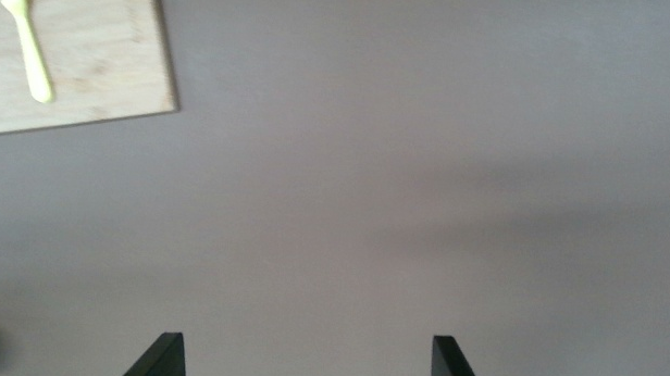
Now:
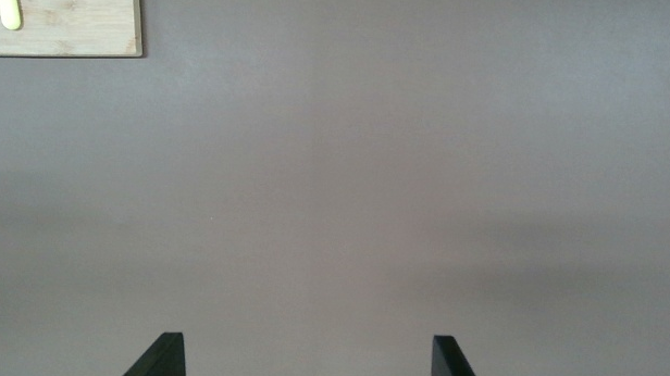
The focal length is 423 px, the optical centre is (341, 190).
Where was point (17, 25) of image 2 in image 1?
[49, 97]
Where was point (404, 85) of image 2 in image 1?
[445, 104]
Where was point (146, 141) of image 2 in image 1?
[191, 194]
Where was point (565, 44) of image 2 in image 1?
[605, 41]
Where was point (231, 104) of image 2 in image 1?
[272, 146]
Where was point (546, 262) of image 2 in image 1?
[607, 261]
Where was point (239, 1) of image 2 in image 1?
[268, 42]
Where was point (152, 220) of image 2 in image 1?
[207, 270]
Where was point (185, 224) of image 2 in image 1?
[240, 270]
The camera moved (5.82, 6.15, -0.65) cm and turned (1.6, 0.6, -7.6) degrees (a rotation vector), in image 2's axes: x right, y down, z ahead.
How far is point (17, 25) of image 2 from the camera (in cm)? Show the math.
Same point in image 1: (49, 97)
Lens distortion: small
Corrected for the turn = (49, 97) rotated by (-1.6, -0.6, 7.6) degrees = (59, 71)
Parallax in y = 71 - 25 = 46 px
Pixels from centre = 71 - 190 = -119 px
Depth = (focal length * move down - pixels from centre * move ahead) / parallax = (423 * 6.15 - (-119) * (-0.65)) / 46 = (2601.45 - 77.35) / 46 = 2524.1 / 46 = 54.9 cm
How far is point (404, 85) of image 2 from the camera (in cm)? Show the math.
Same point in image 1: (445, 104)
Lens distortion: small
Corrected for the turn = (445, 104) rotated by (-1.6, -0.6, 7.6) degrees = (449, 130)
Parallax in x = 449 - 404 = 45 px
Pixels from centre = 449 - 341 = 108 px
Depth = (focal length * move right - pixels from centre * move ahead) / parallax = (423 * 5.82 - 108 * (-0.65)) / 45 = (2461.86 - (-70.2)) / 45 = 2532.06 / 45 = 56.3 cm
